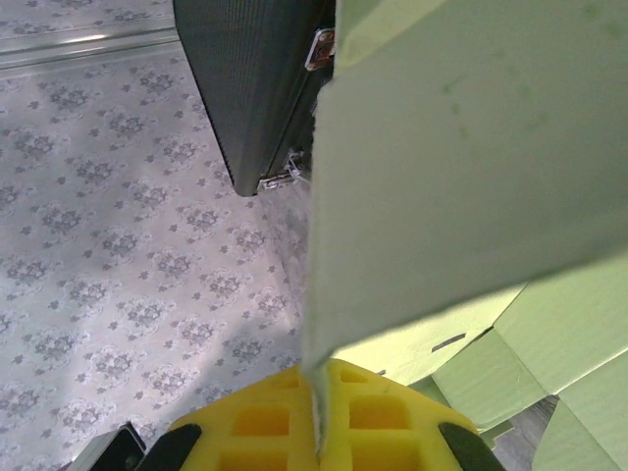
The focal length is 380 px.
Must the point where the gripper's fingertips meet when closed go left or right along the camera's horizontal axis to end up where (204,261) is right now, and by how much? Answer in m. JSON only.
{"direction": "left", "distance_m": 0.183}

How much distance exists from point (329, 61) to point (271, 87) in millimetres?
35

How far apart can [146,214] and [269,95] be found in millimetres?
474

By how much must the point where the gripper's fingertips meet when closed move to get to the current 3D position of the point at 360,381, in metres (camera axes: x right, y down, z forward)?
(0.008, -0.005, -0.014)

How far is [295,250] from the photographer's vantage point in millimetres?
513

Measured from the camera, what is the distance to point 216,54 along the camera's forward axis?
26.3cm

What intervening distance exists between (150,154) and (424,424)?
63.5 cm

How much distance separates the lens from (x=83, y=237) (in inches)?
22.67

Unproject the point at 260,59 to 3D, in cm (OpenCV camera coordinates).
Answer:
(-2.6, -8.4, 18.1)

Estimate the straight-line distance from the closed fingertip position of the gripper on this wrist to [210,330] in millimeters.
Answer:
574

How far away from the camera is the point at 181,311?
615 mm

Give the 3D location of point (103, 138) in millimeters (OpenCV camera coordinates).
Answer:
(-328, -150, 588)

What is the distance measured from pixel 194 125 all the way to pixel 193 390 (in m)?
0.43

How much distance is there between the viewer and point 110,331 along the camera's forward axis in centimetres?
58.3

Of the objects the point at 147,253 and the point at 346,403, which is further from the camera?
the point at 147,253

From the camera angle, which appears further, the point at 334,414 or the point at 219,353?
the point at 219,353

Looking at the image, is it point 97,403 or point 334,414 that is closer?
point 334,414

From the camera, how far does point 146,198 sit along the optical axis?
1.986ft

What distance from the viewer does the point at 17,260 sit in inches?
21.58

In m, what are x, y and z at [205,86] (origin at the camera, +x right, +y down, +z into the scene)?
(-0.100, -0.137, 0.349)

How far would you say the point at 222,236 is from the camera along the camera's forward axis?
63.9 centimetres

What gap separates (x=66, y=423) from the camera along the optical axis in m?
0.56

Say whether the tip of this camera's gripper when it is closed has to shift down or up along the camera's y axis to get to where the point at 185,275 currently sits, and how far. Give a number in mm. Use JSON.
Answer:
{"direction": "down", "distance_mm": 28}

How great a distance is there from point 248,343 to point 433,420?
616 mm
